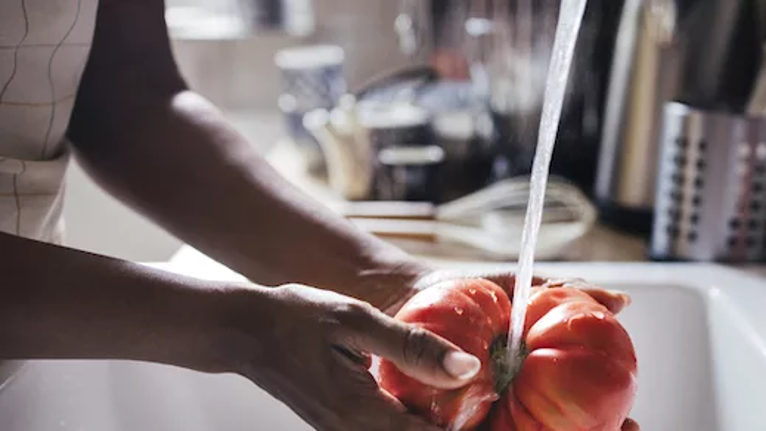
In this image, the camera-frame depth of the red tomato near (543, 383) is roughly 28.5 in.
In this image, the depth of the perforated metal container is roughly 42.6 in.
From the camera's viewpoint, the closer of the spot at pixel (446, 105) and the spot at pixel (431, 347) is the spot at pixel (431, 347).
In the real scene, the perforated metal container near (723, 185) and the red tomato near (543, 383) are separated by 16.2 in, point to point.
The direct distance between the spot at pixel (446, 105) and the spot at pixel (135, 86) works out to 18.9 in.
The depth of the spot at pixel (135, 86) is 37.8 in.
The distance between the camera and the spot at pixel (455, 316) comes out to 28.7 in.
